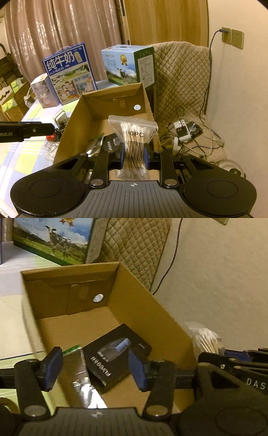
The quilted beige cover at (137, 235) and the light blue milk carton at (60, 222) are 0.404 m apart.
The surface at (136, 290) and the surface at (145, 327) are 0.079 m apart.
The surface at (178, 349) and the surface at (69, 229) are 0.410 m apart.
